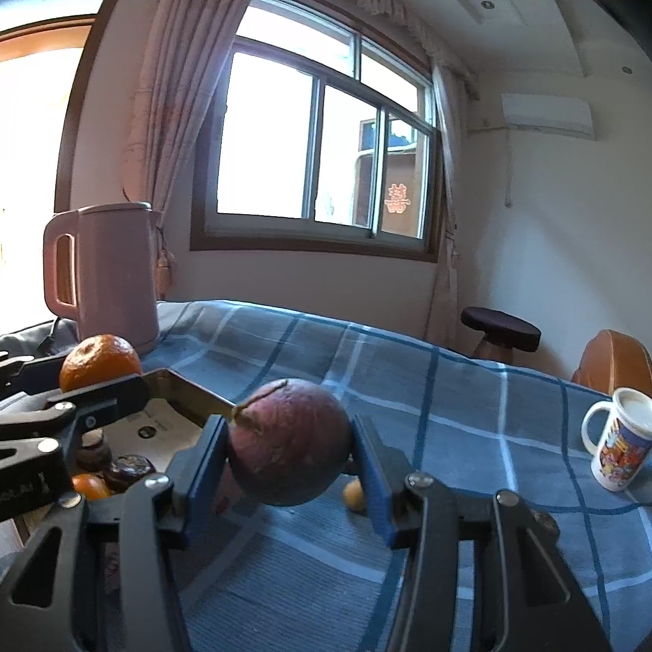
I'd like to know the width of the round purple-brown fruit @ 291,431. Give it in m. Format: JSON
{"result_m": 0.043}
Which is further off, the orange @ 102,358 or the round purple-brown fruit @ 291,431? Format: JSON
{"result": "orange"}
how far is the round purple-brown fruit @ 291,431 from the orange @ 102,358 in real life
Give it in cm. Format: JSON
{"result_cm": 9.7}
